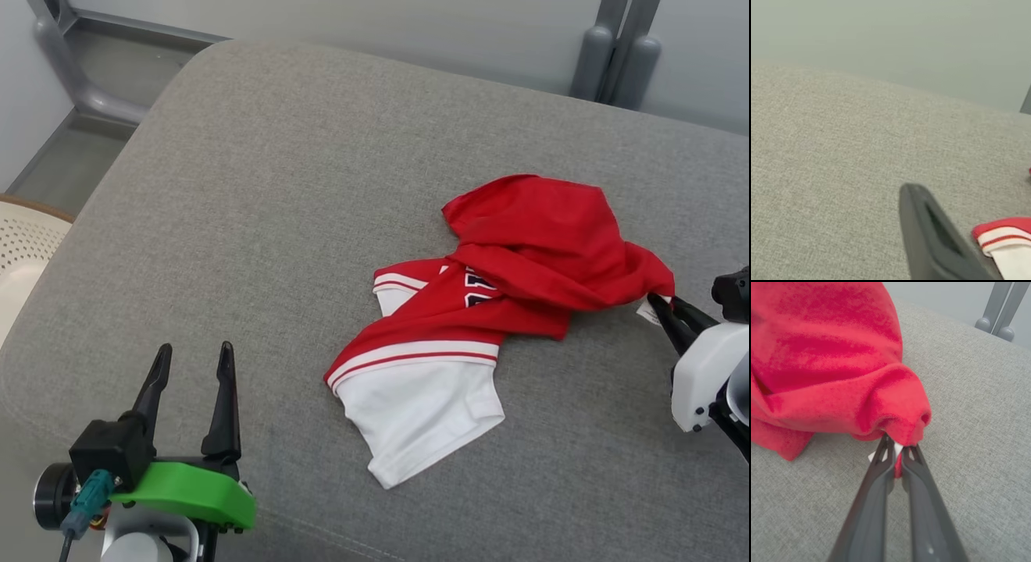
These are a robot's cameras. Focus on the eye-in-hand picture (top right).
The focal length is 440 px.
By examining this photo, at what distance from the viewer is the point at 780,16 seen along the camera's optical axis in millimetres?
812

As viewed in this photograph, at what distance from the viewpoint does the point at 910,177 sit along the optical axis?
0.341 meters

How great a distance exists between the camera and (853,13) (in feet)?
2.611

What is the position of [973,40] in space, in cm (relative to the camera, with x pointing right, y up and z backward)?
(13.3, 16.5, -79.7)

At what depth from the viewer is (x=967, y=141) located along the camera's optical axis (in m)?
0.410

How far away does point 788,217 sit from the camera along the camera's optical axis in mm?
276

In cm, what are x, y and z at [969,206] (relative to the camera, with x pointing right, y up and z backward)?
(5.4, -4.7, -32.4)

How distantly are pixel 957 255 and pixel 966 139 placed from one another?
1.091ft

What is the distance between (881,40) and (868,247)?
1.954 feet

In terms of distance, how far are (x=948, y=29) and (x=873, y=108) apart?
15.75 inches

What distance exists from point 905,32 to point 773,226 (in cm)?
59.5

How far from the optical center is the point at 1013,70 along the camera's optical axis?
2.666 ft

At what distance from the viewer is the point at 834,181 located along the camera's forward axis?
0.317 metres

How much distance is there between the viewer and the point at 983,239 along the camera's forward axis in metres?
0.283

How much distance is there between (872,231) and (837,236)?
0.078 ft

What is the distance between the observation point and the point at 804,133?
369 millimetres

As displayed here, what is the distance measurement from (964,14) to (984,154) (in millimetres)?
445

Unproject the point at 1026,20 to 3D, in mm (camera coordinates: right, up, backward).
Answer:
(210, 189, -775)
